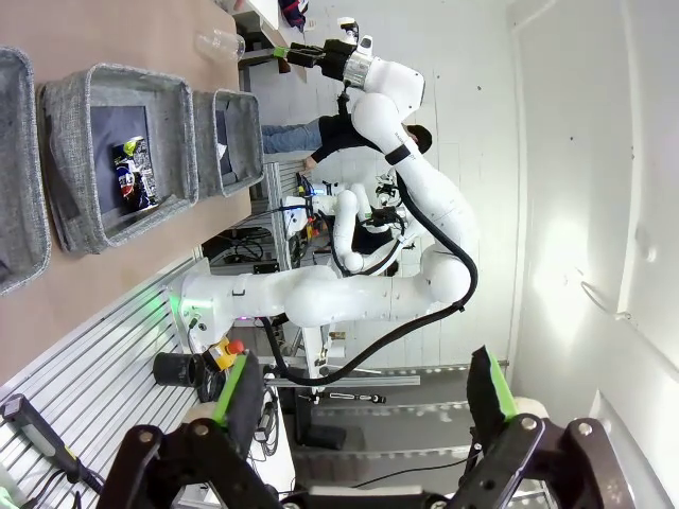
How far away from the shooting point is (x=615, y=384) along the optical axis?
1.90m

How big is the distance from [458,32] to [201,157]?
3.40 metres

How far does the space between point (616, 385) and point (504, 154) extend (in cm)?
237.6

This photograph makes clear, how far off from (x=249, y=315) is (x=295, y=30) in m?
2.32

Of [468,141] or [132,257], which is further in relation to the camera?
[468,141]

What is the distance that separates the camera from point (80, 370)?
0.56 meters

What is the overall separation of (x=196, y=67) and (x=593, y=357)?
276.4 cm

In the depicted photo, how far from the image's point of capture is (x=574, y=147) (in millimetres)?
2334

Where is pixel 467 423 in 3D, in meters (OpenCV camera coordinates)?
(1.185, 1.546, 3.325)

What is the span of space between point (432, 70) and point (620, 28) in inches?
78.97

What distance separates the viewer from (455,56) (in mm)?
3181

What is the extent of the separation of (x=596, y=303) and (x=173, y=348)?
2.48m

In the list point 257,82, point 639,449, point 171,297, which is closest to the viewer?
point 171,297

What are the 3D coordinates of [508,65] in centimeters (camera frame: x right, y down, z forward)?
(159.4, -188.8, 313.9)

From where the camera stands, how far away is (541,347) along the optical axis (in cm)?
318.4

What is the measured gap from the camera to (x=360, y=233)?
2.18 m

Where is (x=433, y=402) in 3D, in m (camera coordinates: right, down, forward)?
(0.908, 1.416, 3.627)

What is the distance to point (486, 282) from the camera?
3808mm

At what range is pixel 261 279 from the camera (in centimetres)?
94.9

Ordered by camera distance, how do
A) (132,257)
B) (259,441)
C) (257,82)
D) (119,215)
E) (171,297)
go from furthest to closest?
1. (257,82)
2. (259,441)
3. (171,297)
4. (132,257)
5. (119,215)

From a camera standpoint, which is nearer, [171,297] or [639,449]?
[171,297]

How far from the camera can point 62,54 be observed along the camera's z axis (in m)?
0.35

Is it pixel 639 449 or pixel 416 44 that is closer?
pixel 639 449
